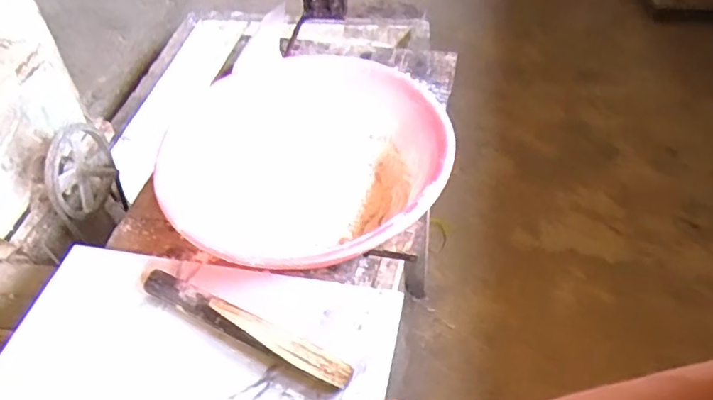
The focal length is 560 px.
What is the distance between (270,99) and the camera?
1.00 meters

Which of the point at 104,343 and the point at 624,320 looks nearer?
the point at 104,343

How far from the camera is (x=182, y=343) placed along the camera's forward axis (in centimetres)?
72.2

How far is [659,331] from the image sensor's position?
1705 mm

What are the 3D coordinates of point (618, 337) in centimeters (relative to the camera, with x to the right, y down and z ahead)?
(79.2, 41.5, 169.6)

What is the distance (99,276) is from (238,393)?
290 millimetres

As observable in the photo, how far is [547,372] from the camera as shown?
1644mm

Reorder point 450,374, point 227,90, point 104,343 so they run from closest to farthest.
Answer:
point 104,343 → point 227,90 → point 450,374

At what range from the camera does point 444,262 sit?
5.831ft

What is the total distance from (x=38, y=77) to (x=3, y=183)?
22.9 cm

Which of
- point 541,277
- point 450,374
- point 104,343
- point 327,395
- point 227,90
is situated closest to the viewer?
point 327,395

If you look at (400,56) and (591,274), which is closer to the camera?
(400,56)

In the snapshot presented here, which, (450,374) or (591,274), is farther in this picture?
(591,274)

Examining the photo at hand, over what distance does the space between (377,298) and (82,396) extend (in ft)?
1.24

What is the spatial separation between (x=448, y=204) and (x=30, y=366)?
1.40 m

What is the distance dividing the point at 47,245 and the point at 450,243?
45.60 inches

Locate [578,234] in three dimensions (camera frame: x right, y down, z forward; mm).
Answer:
(767, 119, 1942)

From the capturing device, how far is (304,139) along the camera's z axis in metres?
0.99

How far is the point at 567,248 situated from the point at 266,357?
146.2 centimetres

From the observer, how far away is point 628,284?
1.81 m

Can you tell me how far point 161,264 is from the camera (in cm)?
80.4

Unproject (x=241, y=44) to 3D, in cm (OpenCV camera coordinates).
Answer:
(-24.7, -33.4, 120.3)

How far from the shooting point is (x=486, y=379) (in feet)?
5.27
